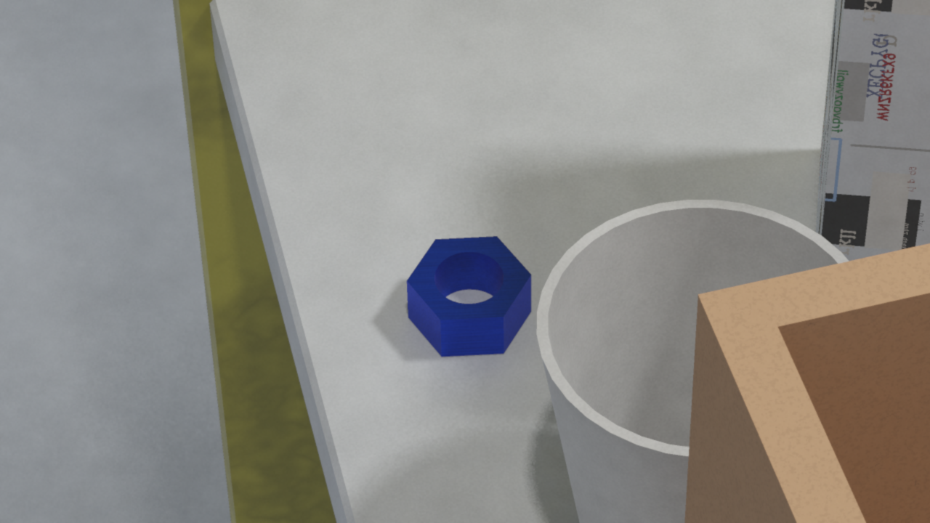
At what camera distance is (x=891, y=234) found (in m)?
0.91

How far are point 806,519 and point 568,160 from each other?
38.1 cm

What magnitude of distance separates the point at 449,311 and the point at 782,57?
162mm

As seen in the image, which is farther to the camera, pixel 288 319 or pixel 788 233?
pixel 288 319

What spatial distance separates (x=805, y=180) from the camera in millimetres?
1013

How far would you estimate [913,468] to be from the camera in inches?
28.94

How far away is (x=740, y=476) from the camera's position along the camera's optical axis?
0.69m

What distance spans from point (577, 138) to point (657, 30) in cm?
5.5

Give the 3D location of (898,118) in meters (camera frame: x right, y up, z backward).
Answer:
(0.116, 0.038, -0.872)

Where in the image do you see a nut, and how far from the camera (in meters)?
[469,272], 0.979 meters

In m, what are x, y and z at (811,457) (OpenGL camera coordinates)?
(0.070, -0.040, -0.660)

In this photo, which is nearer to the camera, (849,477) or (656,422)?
(849,477)

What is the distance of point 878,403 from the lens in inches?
28.08

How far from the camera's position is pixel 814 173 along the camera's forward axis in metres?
1.01

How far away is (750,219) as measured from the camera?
0.88 metres

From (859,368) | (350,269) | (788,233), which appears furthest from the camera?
(350,269)

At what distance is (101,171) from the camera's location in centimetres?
215.3

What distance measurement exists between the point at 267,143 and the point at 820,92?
6.94 inches
